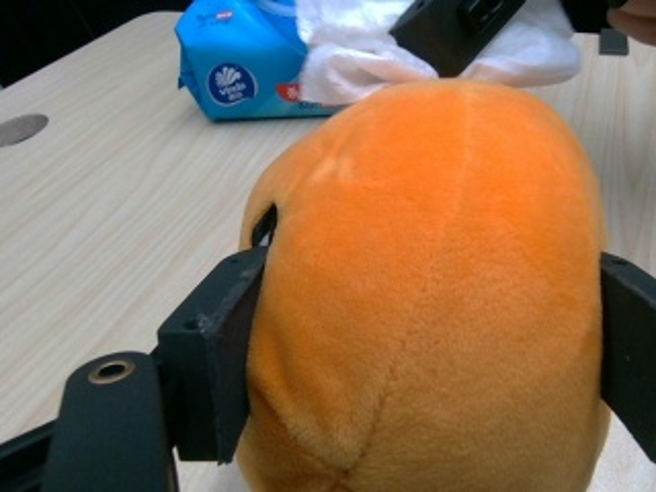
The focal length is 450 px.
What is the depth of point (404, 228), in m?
0.068
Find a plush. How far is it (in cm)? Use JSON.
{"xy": [429, 288], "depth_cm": 6.5}
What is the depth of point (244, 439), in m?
0.077
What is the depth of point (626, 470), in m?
0.149
